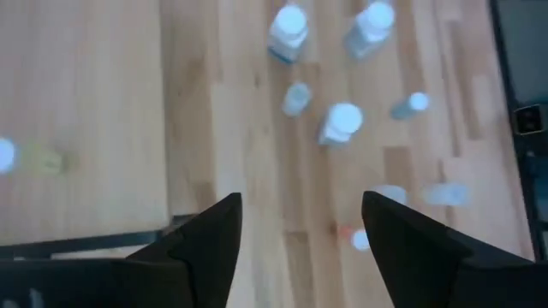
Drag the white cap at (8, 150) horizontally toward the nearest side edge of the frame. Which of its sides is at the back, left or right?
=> Right
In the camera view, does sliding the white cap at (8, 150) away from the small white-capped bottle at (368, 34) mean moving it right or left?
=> Left
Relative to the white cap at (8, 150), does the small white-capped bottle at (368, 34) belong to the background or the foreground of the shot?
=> The background
